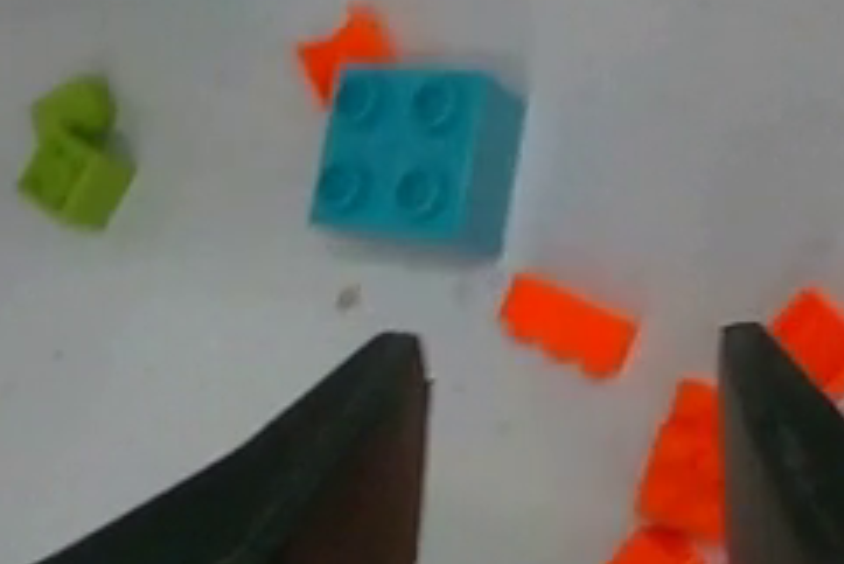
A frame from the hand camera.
<question>Say someone nudges the orange brick at (656, 562) straight away from the middle of the picture. Would it slide right or left?
(a) left (b) right</question>
<answer>(b) right</answer>
<question>To put the orange brick at (656, 562) at the image centre by turning the camera, should the camera turn right or left?
(a) right (b) left</question>
<answer>(a) right</answer>
